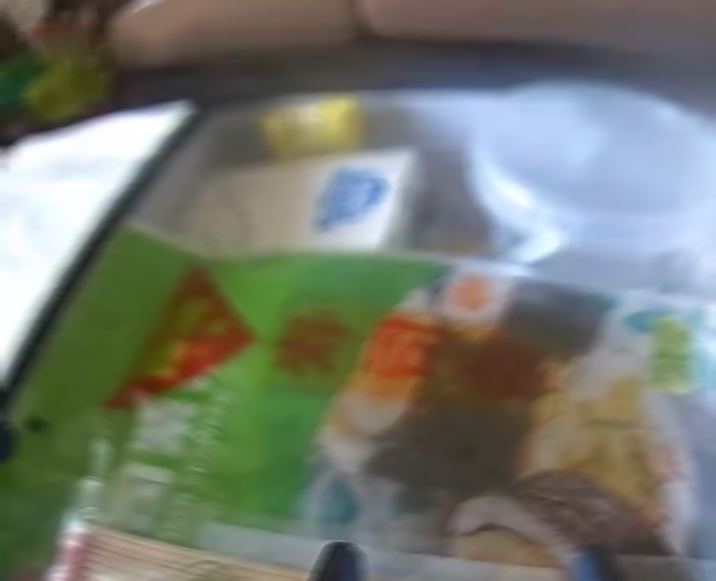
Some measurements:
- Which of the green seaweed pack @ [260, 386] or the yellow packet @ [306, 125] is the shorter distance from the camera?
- The green seaweed pack is in front.
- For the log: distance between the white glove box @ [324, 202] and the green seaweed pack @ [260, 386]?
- Around 0.109m.
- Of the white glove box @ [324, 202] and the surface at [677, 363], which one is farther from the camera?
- the white glove box @ [324, 202]
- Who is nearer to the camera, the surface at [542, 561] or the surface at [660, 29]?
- the surface at [542, 561]
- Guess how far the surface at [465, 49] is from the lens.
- Roughly 0.837m from the viewpoint.
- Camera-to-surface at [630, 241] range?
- Approximately 0.176m.
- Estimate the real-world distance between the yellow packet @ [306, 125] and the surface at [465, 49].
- My estimate is 0.638m.
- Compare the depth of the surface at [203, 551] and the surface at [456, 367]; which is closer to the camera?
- The surface at [203, 551], by the look of it.
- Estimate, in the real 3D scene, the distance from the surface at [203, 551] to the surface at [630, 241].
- 0.175m or so.
